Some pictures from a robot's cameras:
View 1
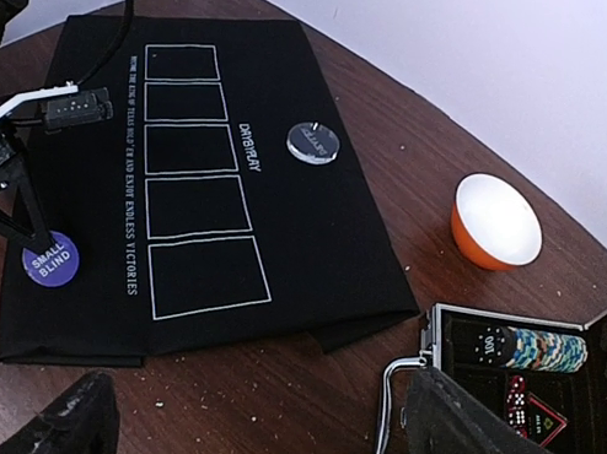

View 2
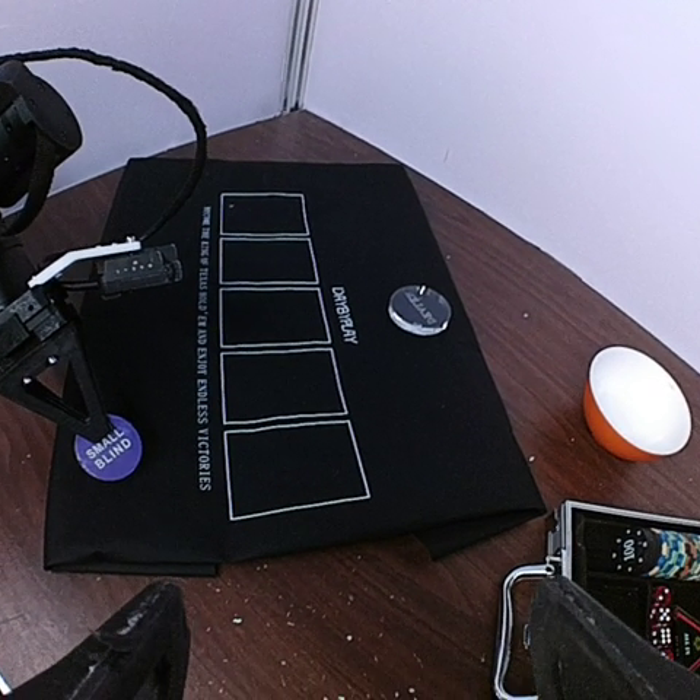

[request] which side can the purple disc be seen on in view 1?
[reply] Left.
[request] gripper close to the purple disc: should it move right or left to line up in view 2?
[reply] Left.
